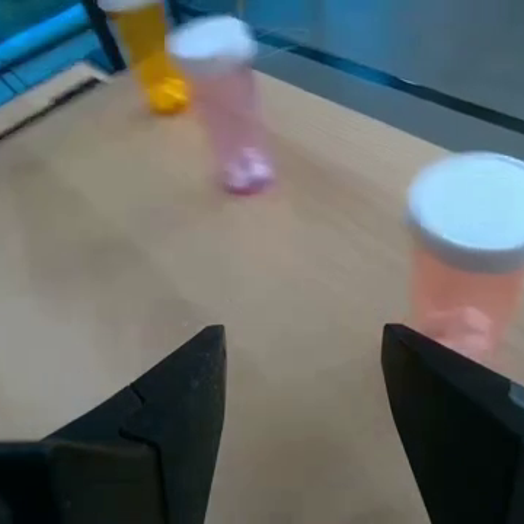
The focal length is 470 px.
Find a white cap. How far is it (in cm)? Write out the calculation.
Position in the image: (210, 44)
Edge pixels: (174, 58), (250, 31)
Span in pixels = sqrt((250 - 174)^2 + (58 - 31)^2) = 81 px
True span: about 2.6 cm
Depth = focal length * true span / span in pixels = 470 * 2.6 / 81 = 15.1 cm
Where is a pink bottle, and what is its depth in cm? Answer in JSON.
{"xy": [459, 235], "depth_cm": 7.9}
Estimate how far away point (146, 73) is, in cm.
23.2
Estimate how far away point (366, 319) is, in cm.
14.2
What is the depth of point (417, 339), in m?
0.09
